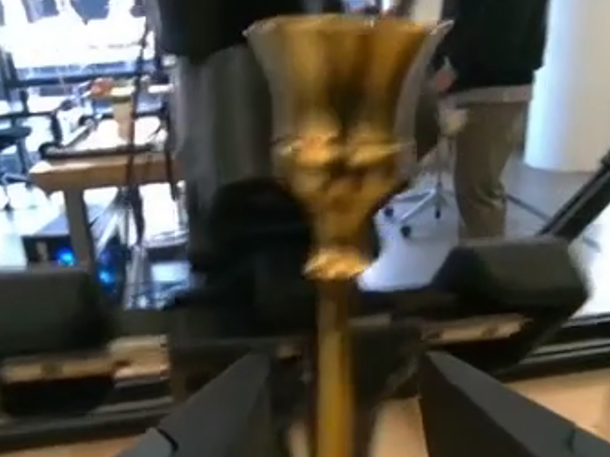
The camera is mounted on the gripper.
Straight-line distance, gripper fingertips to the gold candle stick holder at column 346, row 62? 57 mm
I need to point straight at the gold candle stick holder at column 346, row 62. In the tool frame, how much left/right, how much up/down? 1 mm to the left; 56 mm up
